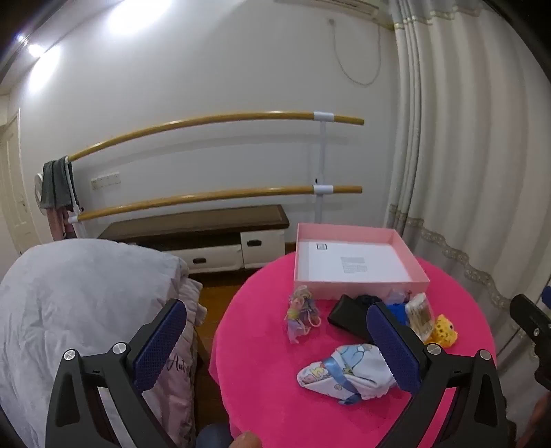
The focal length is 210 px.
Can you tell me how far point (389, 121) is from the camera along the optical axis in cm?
143.5

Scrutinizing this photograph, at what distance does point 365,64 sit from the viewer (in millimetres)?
1158

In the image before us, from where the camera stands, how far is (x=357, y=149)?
1547 millimetres

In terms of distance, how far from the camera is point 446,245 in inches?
43.59

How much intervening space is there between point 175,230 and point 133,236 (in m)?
0.323

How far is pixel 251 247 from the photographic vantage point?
1509 mm

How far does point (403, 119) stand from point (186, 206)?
5.734 ft

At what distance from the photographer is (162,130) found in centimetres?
103.5

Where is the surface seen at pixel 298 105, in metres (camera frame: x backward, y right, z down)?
(-1.308, 0.159, -0.939)

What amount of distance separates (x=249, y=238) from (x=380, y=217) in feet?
4.284

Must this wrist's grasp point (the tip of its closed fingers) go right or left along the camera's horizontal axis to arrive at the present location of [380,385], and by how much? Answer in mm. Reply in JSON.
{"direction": "right", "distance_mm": 134}

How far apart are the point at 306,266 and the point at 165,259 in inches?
16.14

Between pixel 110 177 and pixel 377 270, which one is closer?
pixel 377 270

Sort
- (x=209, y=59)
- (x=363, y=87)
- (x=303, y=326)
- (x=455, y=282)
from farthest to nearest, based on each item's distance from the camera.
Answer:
1. (x=363, y=87)
2. (x=209, y=59)
3. (x=455, y=282)
4. (x=303, y=326)

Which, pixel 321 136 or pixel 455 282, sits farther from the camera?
pixel 321 136

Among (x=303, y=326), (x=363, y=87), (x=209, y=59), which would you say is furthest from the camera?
(x=363, y=87)

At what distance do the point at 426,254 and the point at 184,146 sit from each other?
1.918m

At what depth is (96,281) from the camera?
0.406 m

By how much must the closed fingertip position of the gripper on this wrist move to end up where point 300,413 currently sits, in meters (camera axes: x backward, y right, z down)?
(-0.095, 0.034, 0.205)

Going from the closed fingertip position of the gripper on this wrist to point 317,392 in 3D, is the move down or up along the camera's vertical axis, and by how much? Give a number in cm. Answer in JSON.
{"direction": "down", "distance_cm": 18.8}

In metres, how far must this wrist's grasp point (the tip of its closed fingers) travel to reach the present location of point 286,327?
0.268

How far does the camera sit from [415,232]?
1.431 meters

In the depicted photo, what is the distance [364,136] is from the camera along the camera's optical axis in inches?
58.77

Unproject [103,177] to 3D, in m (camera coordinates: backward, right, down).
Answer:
(-1.291, -1.404, -0.498)

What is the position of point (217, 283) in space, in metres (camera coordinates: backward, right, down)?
(-1.544, -0.436, 0.329)

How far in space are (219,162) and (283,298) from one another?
1285 millimetres

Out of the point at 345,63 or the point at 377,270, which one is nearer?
the point at 377,270
